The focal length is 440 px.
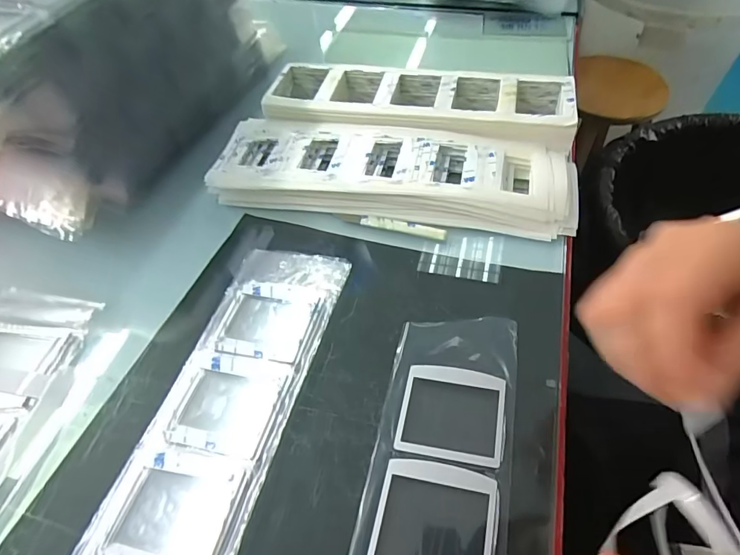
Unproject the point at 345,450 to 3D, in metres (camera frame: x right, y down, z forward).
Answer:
(-0.015, 0.109, 0.281)

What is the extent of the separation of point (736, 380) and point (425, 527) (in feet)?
0.579

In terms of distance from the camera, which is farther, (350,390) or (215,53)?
(215,53)

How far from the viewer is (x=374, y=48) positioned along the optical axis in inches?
25.79

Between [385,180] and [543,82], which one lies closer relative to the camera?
[385,180]

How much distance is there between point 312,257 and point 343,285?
0.042m

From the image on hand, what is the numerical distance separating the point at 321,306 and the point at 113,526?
0.179 metres

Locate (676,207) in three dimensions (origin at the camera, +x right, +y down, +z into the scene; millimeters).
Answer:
(604, -139, 806)

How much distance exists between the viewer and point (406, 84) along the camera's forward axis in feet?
1.575

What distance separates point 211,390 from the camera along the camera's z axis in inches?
12.40

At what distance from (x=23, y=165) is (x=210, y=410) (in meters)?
0.266

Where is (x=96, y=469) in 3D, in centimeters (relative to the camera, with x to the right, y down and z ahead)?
(-17.1, 12.1, 30.0)

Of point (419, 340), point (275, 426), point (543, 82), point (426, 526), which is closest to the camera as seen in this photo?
point (426, 526)

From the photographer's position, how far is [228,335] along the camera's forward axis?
0.340 m

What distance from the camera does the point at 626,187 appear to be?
768 mm

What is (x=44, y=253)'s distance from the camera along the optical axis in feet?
1.365

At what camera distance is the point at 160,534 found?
26.7 cm

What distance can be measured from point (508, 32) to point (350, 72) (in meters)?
0.267

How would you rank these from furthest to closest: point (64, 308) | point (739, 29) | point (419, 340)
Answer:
point (739, 29) → point (64, 308) → point (419, 340)

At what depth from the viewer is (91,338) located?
0.359 metres

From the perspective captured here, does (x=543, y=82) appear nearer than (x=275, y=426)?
No

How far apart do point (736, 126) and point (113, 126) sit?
0.968 meters

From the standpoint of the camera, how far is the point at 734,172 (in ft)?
2.537
